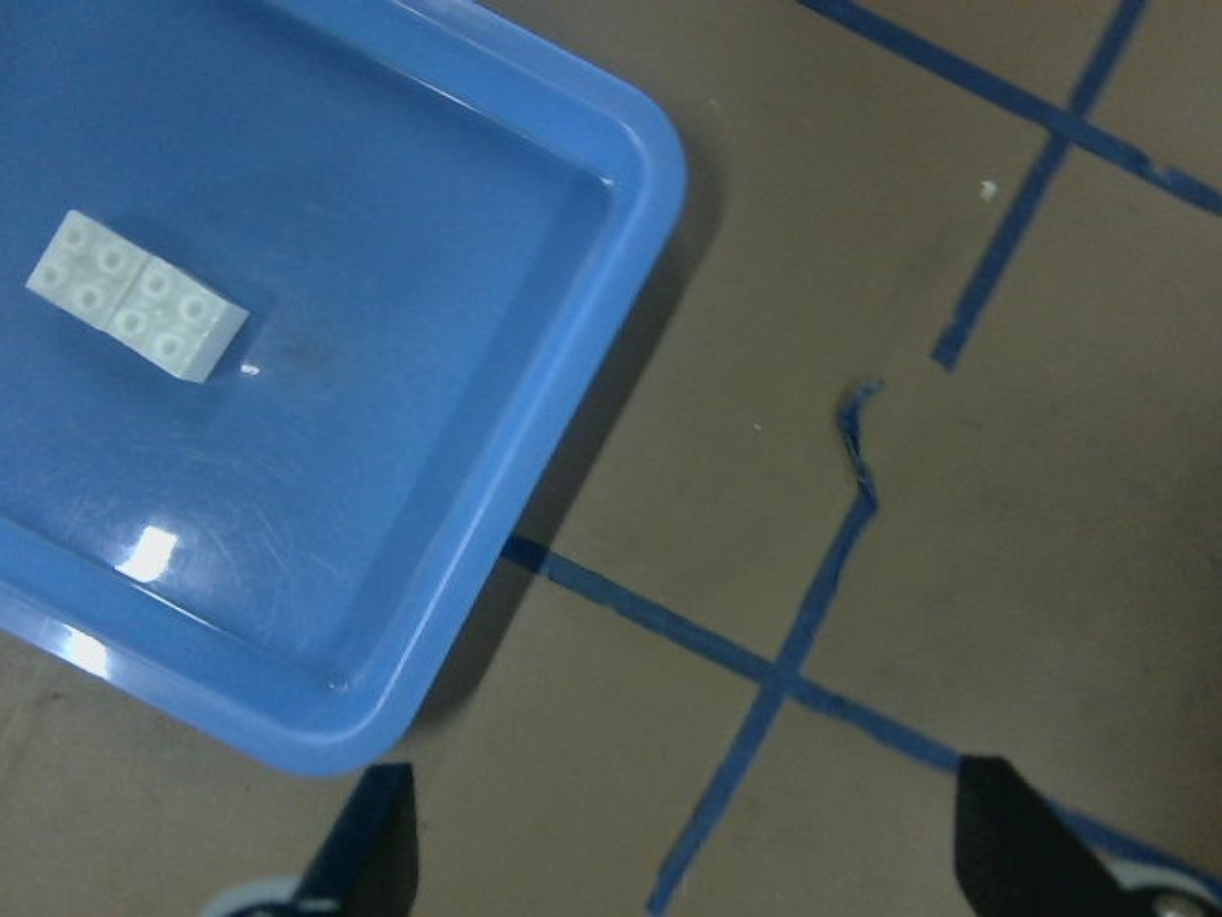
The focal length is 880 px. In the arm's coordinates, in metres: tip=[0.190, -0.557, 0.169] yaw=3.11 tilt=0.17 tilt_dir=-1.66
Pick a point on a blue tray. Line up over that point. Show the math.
Blue tray: pixel (434, 201)
Where the gripper would land: (645, 647)
Gap right in the picture: about -0.077 m
Gap up in the picture: about 0.170 m
Picture right, in the arm's axes = (cos(yaw), sin(yaw)) = (cos(3.11), sin(3.11)) = (-1.000, 0.032)
Picture up, in the arm's axes = (-sin(yaw), cos(yaw)) = (-0.032, -1.000)
Move = gap right * picture right + gap up * picture up = -0.077 * (-1.000, 0.032) + 0.170 * (-0.032, -1.000) = (0.072, -0.172) m
New position = tip + move = (0.190, -0.557) + (0.072, -0.172) = (0.262, -0.729) m
Length of the move = sqrt(0.072^2 + (-0.172)^2) = 0.186 m
Lined up already (within 0.02 m)? 0.186 >= 0.02, so no
